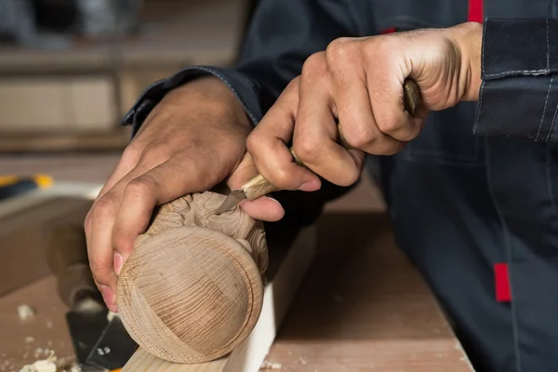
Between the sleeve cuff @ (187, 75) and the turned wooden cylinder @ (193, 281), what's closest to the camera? Should be the turned wooden cylinder.
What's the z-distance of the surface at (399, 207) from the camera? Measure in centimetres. 99.5 cm from the camera.
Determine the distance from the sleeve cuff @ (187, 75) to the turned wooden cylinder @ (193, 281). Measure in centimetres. Roughly 24.0 cm.
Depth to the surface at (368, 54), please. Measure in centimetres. Its depth is about 64.2 cm.
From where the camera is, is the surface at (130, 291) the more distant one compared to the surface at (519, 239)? Nope
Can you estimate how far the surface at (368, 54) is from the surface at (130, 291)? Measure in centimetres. The distance is about 21.5 cm.
